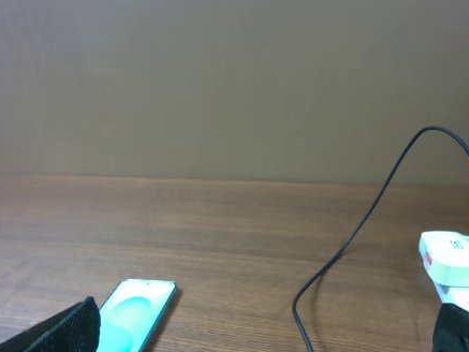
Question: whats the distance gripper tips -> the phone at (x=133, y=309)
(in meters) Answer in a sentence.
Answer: It measures 0.304 meters.

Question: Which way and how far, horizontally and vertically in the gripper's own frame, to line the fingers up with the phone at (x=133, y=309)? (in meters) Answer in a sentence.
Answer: Move the gripper 0.137 meters left and 0.184 meters down.

